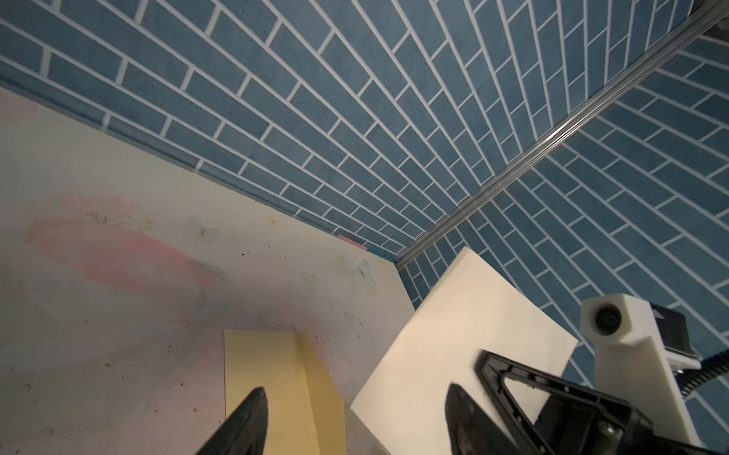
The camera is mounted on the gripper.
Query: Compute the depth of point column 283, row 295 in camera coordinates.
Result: ~415 millimetres.
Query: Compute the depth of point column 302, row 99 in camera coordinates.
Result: ~431 millimetres.
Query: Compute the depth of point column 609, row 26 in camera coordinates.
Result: ~501 millimetres.
